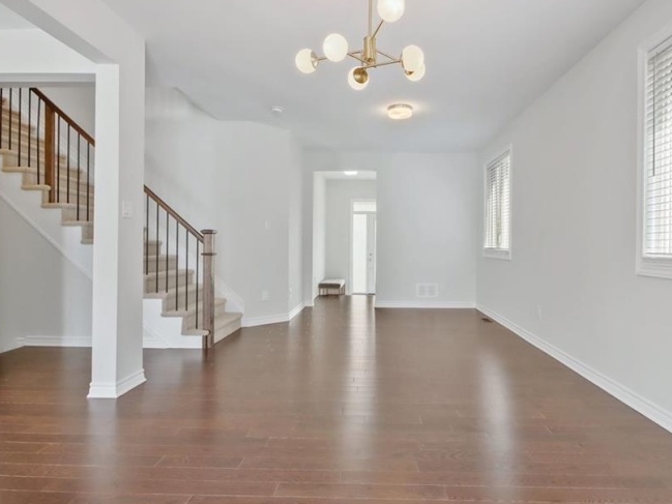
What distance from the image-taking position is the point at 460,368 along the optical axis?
11.8 feet

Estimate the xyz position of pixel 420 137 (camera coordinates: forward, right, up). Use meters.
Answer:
(6.14, 1.26, 1.70)

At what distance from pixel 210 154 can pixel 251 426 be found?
416 cm

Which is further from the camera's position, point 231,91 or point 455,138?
point 455,138

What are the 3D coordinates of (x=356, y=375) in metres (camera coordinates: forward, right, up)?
(3.46, 0.18, -1.02)

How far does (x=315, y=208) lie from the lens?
7834 mm

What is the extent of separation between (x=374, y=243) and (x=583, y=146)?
6.75 metres

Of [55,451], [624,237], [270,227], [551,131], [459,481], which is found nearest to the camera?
[459,481]

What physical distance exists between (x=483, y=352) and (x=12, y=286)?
4.79 meters

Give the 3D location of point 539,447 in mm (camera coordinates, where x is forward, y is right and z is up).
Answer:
(2141, 1076, -1032)

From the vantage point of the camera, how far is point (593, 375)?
3147 mm

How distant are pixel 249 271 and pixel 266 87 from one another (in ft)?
8.10

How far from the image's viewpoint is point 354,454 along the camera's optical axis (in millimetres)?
2126

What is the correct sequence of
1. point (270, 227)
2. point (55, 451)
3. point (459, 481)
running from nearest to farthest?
point (459, 481) < point (55, 451) < point (270, 227)

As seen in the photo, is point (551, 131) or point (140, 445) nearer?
point (140, 445)

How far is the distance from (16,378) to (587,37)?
5138 mm

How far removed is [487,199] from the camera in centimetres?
660

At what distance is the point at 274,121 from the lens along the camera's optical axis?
18.2 feet

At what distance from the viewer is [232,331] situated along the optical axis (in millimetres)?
5301

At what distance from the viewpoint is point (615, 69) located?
2.89 m

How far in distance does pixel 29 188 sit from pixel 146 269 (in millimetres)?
1307

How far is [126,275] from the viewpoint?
10.4ft

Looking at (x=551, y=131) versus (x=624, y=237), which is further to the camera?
(x=551, y=131)
